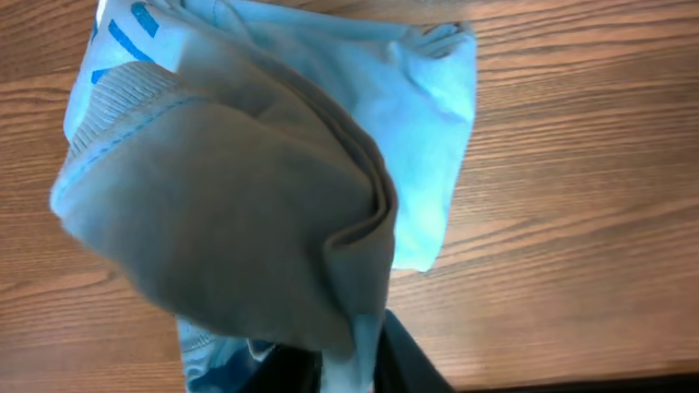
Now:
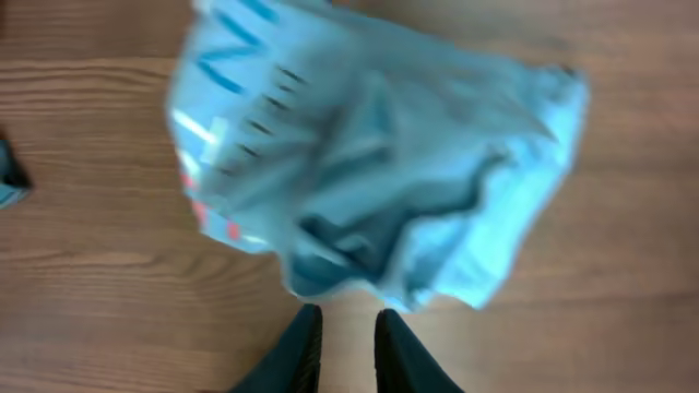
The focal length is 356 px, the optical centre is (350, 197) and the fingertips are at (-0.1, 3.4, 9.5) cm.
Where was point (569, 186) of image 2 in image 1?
[487, 138]
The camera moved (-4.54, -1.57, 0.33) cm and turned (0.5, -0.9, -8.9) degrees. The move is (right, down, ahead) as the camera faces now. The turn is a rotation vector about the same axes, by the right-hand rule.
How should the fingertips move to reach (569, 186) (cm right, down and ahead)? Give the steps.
Match in image 1: (487, 138)
Lens distortion: small
Without the rotation = (487, 138) rotated by (-0.5, 0.9, 8.9) degrees = (501, 163)
Parallax in x = 501 - 569 = -68 px
Pixels from centre = 501 - 350 = 151 px
Depth = (focal length * move right - pixels from centre * move ahead) / parallax = (356 * (-4.54) - 151 * 0.33) / (-68) = (-1616.24 - 49.83) / (-68) = -1666.07 / (-68) = 24.5 cm
Right of the camera ~ 15.2 cm
Down from the camera ~ -0.8 cm
Offset = (right, down, depth) - fingertips = (15.2, -0.8, 24.5) - (-0.1, 3.4, 9.5) = (15.3, -4.2, 15.0) cm
Between the fingers? no
